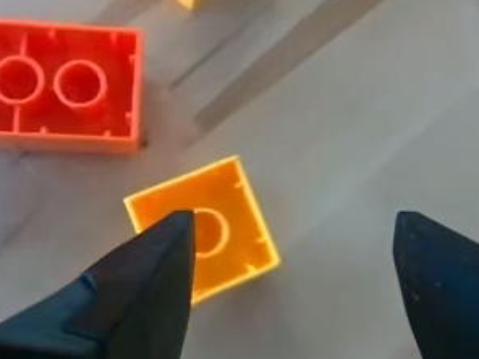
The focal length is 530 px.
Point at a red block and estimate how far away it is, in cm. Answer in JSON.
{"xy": [20, 84], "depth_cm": 14.3}
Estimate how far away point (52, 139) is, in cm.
13.8
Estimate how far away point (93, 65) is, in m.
0.142
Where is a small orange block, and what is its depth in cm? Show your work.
Position in the image: (237, 253)
Endpoints: (179, 177), (226, 289)
Size in pixels = √((226 - 179)² + (289 - 177)²) = 121 px
Actual size ≈ 3.2 cm
Distance = focal length · actual size / size in pixels = 530 · 3.2 / 121 = 14.0 cm
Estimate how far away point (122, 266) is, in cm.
7.8
